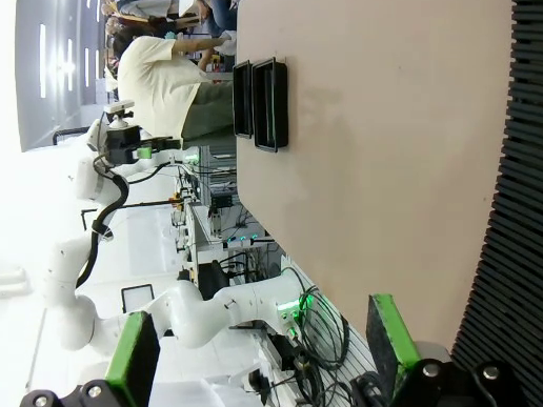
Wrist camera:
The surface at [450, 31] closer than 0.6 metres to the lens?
yes

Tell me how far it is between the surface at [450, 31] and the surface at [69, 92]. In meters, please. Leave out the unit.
6.18

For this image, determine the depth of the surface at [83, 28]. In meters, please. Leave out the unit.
5.73

